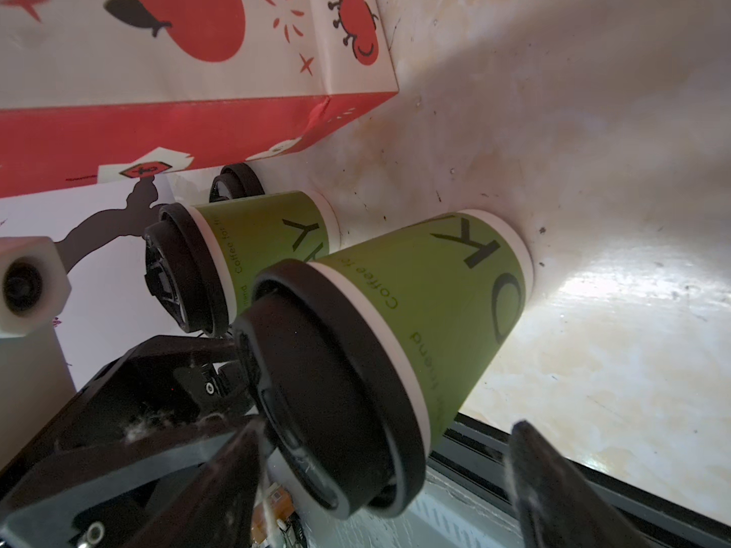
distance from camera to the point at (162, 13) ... 10.8cm
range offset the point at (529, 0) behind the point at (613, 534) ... 6.6cm
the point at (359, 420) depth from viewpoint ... 9.4cm
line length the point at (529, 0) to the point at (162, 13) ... 13.3cm
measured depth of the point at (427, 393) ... 10.3cm
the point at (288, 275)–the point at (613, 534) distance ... 9.2cm
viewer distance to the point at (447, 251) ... 13.1cm
